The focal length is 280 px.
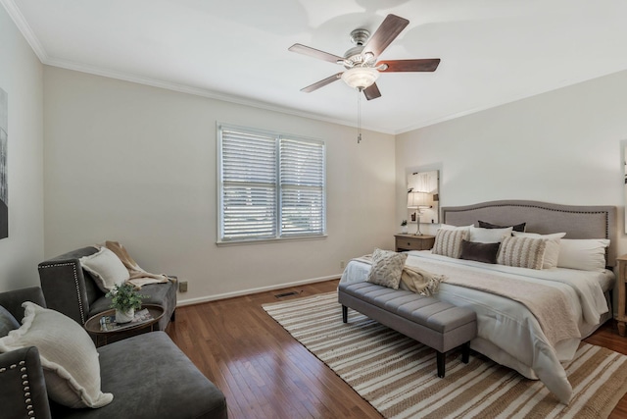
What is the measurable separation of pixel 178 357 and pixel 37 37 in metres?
3.03

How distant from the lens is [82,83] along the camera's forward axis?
2984 mm

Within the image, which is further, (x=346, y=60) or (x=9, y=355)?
(x=346, y=60)

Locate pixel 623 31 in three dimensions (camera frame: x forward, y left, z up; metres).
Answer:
(2.40, -2.64, 1.51)

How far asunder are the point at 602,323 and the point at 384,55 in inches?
140

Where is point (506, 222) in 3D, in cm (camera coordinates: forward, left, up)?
(382, -262, -17)

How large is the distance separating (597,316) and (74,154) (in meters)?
5.24

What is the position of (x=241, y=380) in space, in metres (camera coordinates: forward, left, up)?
(2.08, 0.53, -1.26)

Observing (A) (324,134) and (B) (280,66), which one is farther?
(A) (324,134)

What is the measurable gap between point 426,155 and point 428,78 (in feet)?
6.30

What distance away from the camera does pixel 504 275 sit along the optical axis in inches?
106

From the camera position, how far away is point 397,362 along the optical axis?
2.27 meters

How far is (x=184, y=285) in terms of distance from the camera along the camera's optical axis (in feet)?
11.6

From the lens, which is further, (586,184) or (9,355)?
(586,184)

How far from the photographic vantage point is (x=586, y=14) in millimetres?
2174

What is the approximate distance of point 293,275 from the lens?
4.39 meters

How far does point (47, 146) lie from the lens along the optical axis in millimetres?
2822

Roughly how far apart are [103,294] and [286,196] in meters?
2.53

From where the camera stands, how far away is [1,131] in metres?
1.94

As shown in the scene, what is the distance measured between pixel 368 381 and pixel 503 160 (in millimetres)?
3512

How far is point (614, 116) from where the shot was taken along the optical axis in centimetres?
303

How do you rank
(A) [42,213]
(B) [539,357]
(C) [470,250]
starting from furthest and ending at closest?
(C) [470,250]
(A) [42,213]
(B) [539,357]

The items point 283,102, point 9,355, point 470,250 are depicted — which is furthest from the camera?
point 283,102
